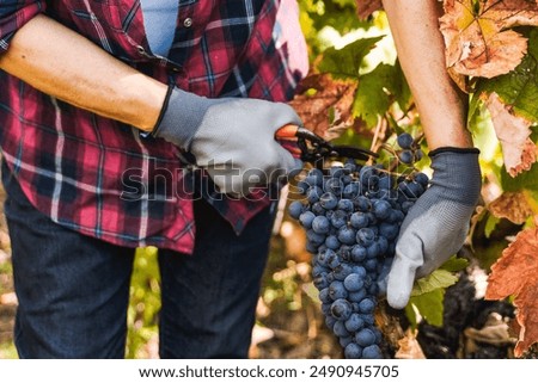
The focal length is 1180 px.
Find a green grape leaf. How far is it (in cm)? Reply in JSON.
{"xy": [347, 59], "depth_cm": 150.9}
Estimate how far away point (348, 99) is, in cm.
152.4
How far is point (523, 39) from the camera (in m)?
1.182
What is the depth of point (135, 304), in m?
2.010
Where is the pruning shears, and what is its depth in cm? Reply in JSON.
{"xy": [318, 146], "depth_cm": 140.4}
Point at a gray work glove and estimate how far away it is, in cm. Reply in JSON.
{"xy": [435, 221], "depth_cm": 126.7}
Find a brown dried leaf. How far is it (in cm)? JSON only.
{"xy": [324, 104], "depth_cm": 153.5}
